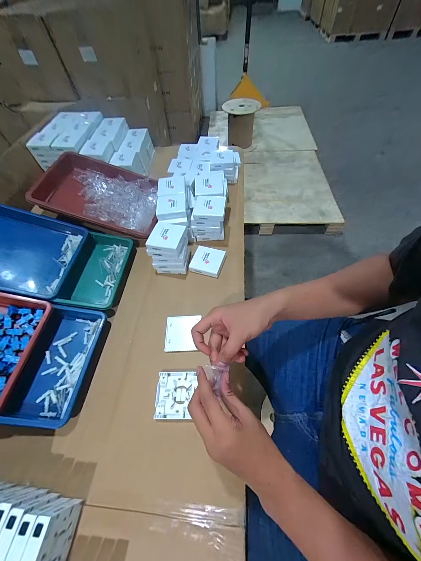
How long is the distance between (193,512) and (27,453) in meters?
0.33

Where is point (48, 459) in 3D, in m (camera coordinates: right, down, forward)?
(-0.305, 0.339, 0.409)

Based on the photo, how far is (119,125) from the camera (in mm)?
775

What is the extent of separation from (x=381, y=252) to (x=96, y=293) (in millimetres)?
1924

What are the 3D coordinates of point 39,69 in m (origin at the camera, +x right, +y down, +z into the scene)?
(-0.873, -1.078, 1.107)

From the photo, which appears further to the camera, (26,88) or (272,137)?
(272,137)

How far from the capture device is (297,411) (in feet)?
1.28

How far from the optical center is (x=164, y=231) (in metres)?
0.57

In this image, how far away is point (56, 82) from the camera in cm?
114.6

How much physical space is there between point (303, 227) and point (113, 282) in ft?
4.91

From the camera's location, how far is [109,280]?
0.60 meters

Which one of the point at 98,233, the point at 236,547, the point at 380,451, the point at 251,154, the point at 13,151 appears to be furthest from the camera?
the point at 251,154

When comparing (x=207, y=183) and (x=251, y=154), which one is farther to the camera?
(x=251, y=154)

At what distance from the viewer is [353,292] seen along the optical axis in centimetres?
36.9

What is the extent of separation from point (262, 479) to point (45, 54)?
175.4 centimetres

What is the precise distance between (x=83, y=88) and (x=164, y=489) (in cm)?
171.4

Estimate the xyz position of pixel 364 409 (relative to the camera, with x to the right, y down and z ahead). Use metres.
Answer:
(0.204, 0.170, 0.286)

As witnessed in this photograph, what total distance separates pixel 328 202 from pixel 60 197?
1.93 metres

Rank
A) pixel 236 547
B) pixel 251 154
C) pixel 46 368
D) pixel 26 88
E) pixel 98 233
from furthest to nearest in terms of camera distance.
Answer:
pixel 251 154
pixel 26 88
pixel 98 233
pixel 46 368
pixel 236 547

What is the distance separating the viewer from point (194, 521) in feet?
1.16

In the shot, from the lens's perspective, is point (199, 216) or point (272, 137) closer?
point (199, 216)

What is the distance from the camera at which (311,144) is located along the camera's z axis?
219.3 centimetres

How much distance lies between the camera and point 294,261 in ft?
4.91
